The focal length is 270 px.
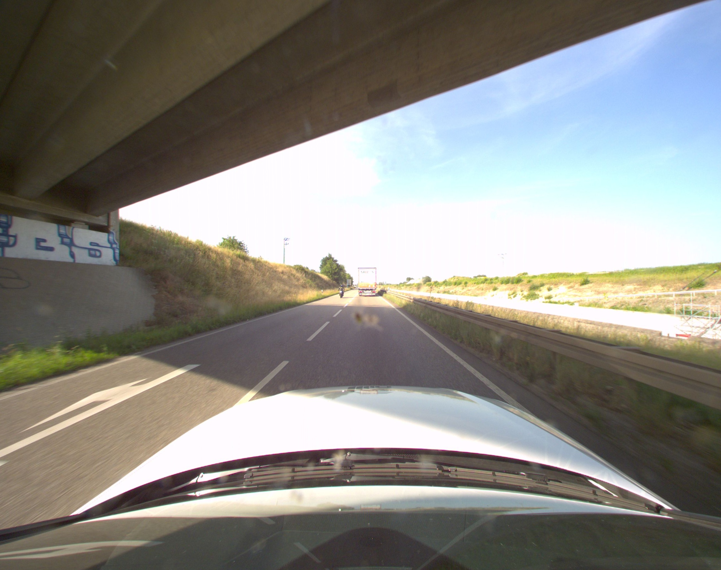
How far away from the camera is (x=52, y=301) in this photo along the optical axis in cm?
872

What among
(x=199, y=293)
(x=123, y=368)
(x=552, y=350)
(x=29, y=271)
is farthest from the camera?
(x=199, y=293)

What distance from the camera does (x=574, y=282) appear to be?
67825mm

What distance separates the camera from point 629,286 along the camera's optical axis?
174 ft

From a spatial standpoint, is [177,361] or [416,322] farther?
[416,322]

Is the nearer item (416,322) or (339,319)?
(416,322)

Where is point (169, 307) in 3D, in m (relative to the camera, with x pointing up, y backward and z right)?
(-1.13, -12.76, -9.26)

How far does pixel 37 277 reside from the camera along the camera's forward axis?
9.16m

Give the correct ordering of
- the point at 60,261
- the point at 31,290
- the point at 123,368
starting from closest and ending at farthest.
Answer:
the point at 123,368 < the point at 31,290 < the point at 60,261

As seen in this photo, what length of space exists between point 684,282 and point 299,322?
65.6 metres

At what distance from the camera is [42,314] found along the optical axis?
26.5 feet

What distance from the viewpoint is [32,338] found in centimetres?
722

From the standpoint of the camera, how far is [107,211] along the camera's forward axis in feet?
42.9

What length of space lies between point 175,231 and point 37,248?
1204 cm

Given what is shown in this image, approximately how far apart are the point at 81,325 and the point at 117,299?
2.53 metres

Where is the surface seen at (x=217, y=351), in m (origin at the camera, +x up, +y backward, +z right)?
(-1.62, -6.51, -3.57)

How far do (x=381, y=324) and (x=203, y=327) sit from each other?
257 inches

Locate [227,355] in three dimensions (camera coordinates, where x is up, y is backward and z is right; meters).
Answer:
(-1.60, -6.07, -3.12)

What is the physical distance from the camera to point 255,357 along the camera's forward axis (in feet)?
19.1

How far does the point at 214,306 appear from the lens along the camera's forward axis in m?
15.3

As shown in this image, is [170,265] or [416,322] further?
[170,265]

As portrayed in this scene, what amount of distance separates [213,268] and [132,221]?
6.59 meters

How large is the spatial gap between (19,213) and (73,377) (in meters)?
13.3
